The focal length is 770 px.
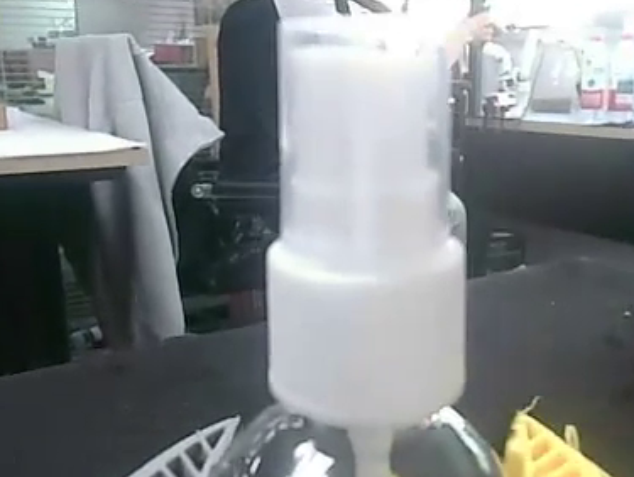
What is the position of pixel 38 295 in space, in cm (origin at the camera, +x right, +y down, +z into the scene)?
(-50.0, 10.3, 140.1)

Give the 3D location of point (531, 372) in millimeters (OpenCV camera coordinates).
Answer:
(101, 63, 355)

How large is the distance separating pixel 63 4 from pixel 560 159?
173.4 centimetres

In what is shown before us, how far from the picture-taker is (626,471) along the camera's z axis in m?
0.267

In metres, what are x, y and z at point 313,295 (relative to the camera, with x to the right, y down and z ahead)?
(0.000, 0.007, 0.092)

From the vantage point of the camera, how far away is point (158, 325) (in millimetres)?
1597

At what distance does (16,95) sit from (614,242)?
6.360 ft

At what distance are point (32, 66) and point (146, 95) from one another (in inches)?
49.90

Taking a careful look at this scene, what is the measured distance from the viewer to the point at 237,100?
1.709m

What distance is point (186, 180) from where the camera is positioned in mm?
1722

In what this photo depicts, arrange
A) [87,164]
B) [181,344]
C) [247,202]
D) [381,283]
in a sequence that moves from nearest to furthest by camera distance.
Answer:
[381,283] → [181,344] → [87,164] → [247,202]

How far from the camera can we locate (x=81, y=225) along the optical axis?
1616mm

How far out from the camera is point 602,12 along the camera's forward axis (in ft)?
7.849

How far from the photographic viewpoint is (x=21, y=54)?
2.621m

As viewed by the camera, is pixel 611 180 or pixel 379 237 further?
pixel 611 180

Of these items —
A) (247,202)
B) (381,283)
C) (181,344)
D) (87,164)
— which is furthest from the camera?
(247,202)

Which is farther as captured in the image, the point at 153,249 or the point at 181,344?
the point at 153,249

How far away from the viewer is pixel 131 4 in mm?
2848

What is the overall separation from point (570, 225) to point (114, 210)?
48.27 inches

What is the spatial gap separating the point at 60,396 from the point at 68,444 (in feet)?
0.148

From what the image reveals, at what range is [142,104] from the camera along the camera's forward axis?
1551mm

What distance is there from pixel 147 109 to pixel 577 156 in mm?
1116

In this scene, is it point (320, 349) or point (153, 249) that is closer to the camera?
point (320, 349)
